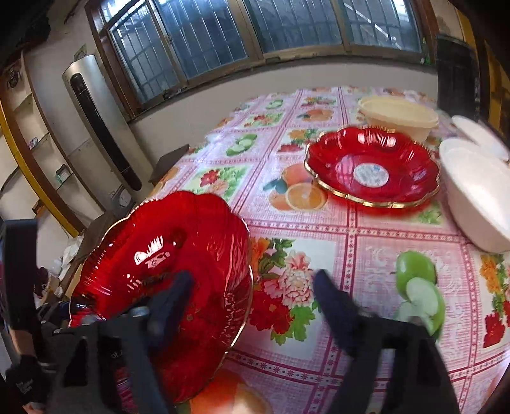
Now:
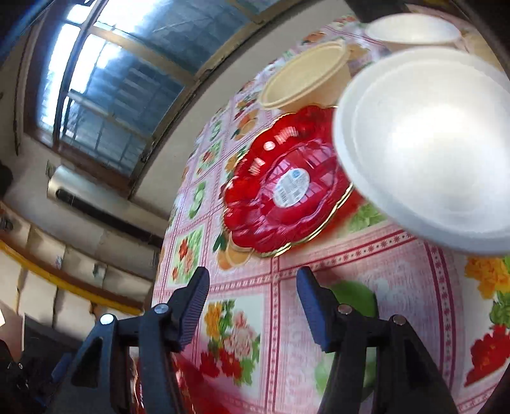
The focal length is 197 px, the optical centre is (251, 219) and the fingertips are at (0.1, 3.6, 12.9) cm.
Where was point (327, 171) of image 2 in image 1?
[405, 179]
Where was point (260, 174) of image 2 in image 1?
[344, 152]
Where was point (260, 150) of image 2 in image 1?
[350, 137]
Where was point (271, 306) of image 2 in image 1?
[345, 255]
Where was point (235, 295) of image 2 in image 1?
[294, 236]
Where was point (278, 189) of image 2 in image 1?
[359, 170]
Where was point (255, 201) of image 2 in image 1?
[335, 168]
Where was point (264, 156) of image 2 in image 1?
[352, 143]
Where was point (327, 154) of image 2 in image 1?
[406, 170]
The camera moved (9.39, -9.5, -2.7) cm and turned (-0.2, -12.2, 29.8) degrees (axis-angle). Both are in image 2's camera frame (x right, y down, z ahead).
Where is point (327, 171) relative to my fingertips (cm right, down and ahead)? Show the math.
In image 1: (405, 179)
Lens distortion: too large to triangulate
Estimated depth ≈ 15.0 cm
Right of the camera ≈ 6.2 cm
Down from the camera ≈ -4.0 cm
From the fingertips = (right, down, depth) − fingertips = (6.2, -4.0, 15.0) − (0.1, 3.6, 12.9) = (6.1, -7.6, 2.1) cm
Between the fingers? no
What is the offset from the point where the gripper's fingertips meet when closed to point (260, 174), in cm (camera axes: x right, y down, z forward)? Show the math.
In image 1: (344, 152)
Lens distortion: too large to triangulate
Estimated depth ≈ 21.0 cm
Right of the camera = (x − centre x) × depth / focal length = (260 − 251) × 21.0 / 197 = 1.0 cm
Down from the camera = (y − centre y) × depth / focal length = (174 − 219) × 21.0 / 197 = -4.8 cm
From the fingertips = (right, down, depth) − fingertips = (1.0, -4.8, 21.0) − (0.1, 3.6, 12.9) = (0.9, -8.4, 8.1) cm
Between the fingers? no
